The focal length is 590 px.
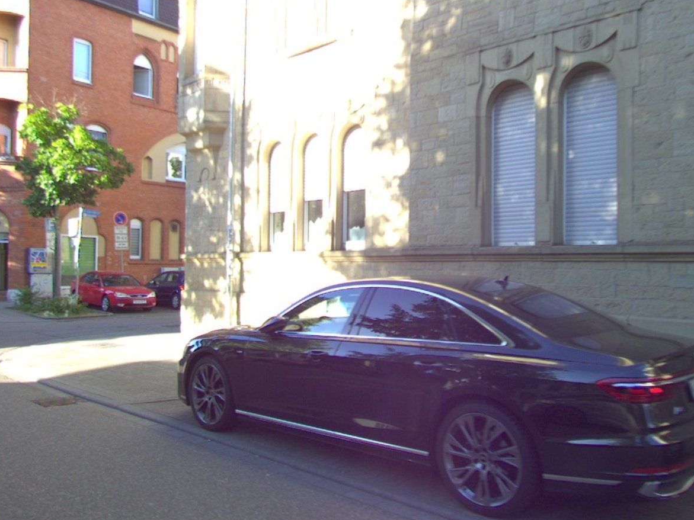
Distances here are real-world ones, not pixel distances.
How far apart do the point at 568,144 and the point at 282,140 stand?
18.2ft

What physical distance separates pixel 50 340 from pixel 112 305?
7.75m

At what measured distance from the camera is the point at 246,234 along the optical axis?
1170 cm

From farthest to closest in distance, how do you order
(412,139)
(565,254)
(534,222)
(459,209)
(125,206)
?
(125,206)
(412,139)
(459,209)
(534,222)
(565,254)

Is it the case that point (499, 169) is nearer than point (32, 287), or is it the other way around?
point (499, 169)

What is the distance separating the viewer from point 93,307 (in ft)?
73.6

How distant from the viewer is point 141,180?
28.7 m

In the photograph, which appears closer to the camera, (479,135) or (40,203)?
(479,135)

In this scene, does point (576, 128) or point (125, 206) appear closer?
point (576, 128)

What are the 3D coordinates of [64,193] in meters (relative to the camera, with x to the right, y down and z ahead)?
(-9.85, -2.24, 20.96)

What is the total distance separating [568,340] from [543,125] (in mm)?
4300

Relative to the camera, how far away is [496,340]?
3.97m

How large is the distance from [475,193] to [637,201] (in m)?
2.08

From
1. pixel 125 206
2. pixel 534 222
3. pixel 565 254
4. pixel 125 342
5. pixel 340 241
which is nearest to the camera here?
pixel 565 254

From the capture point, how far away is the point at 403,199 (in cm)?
904

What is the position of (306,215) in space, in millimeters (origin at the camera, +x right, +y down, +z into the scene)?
(-740, -808, 10930)

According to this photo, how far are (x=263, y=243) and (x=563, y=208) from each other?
613cm

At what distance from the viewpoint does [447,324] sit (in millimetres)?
4220

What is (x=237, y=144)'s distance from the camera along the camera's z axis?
1195 centimetres

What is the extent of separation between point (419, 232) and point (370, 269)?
131cm

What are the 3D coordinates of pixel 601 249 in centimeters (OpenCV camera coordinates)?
(296, -12, 677)

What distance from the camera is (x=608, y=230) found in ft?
22.5

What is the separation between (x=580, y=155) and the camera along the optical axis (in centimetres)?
707
